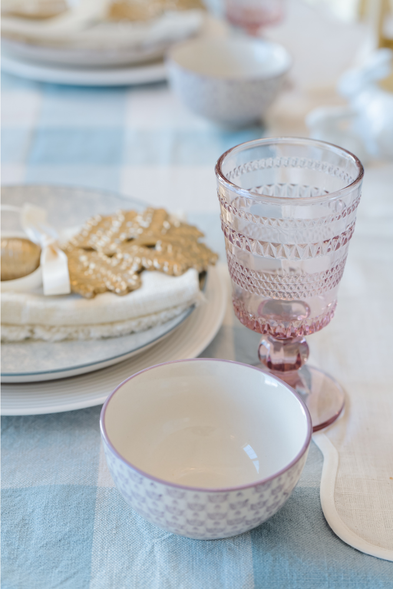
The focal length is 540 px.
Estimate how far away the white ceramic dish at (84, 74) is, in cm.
94.3
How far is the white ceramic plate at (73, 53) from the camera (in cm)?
93.0
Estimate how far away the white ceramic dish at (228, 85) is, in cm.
81.4
